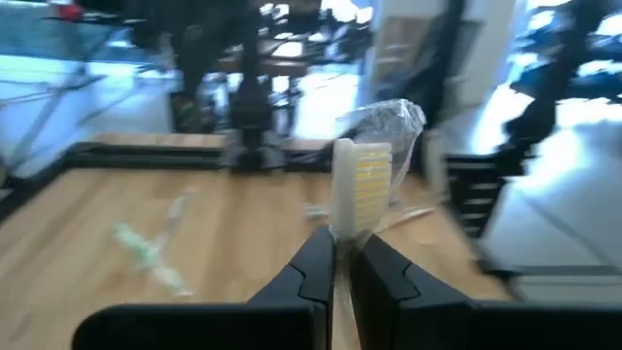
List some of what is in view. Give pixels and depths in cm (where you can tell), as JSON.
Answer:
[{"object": "wrapper", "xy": [390, 119]}, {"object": "white toothbrush", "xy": [359, 180], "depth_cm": 9.2}]

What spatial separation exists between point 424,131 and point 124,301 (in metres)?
0.59

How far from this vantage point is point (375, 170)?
0.09 m

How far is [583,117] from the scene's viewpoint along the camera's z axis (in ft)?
13.40

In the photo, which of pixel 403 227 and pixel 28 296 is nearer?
pixel 28 296

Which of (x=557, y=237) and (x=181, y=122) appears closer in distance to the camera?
(x=557, y=237)

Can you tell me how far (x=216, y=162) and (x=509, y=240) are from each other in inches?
72.72

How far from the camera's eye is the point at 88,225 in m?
0.48

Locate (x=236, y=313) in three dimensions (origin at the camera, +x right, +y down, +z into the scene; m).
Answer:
(-0.008, 0.015, 0.034)

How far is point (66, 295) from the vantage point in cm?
36.9

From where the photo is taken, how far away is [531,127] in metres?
0.67

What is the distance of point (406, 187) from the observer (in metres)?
0.65

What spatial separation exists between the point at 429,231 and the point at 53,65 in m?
4.95

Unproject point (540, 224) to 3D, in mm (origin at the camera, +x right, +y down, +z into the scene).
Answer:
(1464, 296, 2002)

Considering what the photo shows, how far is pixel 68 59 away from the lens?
3818mm

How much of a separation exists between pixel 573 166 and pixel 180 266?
352.5 cm

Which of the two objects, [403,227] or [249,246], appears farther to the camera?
[403,227]

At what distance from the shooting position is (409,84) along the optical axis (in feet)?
1.98
